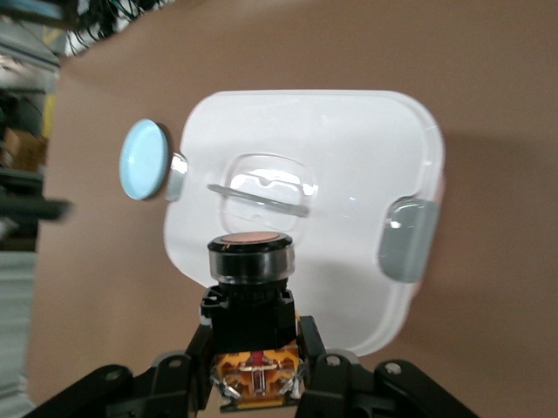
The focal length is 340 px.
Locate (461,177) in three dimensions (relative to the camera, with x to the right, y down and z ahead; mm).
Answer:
(205, -38, 381)

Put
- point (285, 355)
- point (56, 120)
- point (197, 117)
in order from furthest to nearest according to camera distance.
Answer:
1. point (56, 120)
2. point (197, 117)
3. point (285, 355)

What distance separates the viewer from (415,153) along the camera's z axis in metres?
0.266

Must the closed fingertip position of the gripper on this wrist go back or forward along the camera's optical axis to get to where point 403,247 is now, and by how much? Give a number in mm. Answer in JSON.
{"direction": "forward", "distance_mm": 102}

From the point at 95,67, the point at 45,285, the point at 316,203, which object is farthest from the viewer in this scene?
the point at 45,285

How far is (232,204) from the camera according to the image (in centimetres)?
38.8

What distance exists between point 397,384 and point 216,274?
7.4 centimetres

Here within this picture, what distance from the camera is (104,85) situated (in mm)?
976

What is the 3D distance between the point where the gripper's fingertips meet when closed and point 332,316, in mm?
153

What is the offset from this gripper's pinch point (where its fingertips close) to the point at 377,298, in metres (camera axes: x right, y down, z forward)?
(0.090, 0.013, 0.113)

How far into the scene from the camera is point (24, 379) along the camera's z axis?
116.5cm

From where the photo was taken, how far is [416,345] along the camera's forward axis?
1.296 feet

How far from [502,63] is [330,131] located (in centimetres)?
22.1

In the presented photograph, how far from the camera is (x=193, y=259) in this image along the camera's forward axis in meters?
0.428

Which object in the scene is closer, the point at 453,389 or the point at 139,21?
the point at 453,389

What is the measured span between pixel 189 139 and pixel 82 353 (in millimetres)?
807

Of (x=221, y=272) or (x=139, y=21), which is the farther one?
(x=139, y=21)

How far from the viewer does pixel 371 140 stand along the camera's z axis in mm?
289

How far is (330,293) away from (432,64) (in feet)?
1.014

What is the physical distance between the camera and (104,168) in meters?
0.927

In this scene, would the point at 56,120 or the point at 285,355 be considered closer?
the point at 285,355

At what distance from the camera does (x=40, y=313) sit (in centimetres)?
113.0

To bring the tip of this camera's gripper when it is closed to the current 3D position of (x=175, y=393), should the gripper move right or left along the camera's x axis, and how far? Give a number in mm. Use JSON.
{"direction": "left", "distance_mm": 19}

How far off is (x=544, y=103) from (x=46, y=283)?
1355 millimetres

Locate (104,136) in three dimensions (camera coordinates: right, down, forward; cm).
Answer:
(-49.8, -20.9, 94.4)

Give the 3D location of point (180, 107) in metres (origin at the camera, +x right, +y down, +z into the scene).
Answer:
(-0.217, -0.223, 0.728)

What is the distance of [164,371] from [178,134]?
2.213 feet
